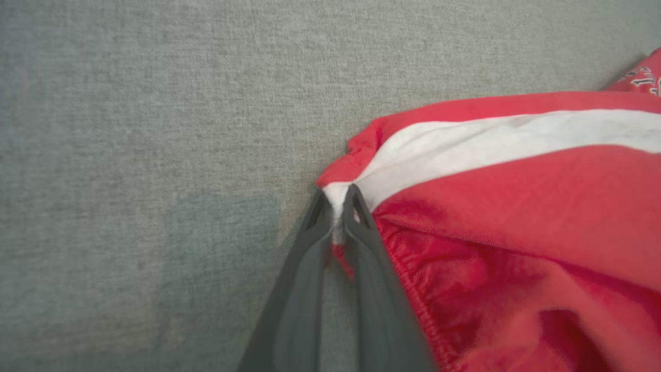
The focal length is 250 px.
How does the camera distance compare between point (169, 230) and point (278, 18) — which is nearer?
point (169, 230)

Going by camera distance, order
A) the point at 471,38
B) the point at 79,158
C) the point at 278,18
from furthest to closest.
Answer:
the point at 471,38
the point at 278,18
the point at 79,158

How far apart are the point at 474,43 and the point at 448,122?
5.6 centimetres

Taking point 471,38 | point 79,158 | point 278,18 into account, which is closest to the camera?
point 79,158

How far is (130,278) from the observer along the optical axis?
0.263 ft

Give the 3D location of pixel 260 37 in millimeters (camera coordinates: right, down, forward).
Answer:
(-29, -59, 104)

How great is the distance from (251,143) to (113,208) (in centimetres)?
5.1

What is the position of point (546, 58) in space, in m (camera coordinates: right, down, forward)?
(0.137, -0.076, 0.153)

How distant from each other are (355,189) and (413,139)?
0.04m

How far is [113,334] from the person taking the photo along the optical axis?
0.08 m

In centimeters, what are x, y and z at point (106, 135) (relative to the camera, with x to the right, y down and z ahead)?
(-7.7, -1.5, 8.4)

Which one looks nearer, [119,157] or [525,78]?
[119,157]

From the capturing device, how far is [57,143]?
0.08m

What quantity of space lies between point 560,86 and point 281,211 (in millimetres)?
186

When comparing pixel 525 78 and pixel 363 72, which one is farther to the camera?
pixel 525 78

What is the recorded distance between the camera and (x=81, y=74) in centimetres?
8.5

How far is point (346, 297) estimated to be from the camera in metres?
0.10

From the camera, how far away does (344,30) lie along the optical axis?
116 mm

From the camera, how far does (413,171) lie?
0.348 feet

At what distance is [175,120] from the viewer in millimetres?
91

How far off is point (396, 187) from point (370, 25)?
0.262ft

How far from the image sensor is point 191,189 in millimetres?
89

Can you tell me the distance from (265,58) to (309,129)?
35 mm
